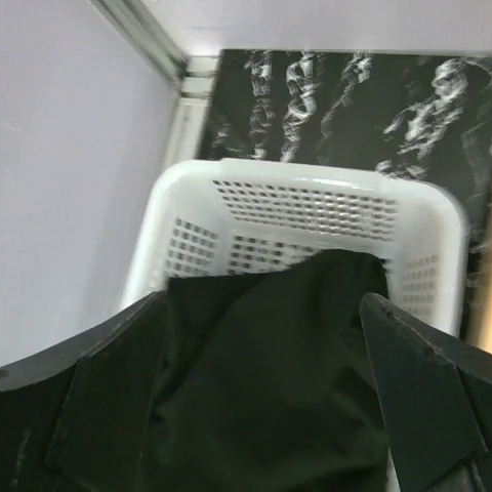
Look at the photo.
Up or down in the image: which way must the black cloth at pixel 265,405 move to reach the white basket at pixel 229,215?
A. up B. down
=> A
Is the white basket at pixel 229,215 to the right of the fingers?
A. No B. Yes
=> A
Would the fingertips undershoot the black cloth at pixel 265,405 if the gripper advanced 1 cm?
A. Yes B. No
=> A
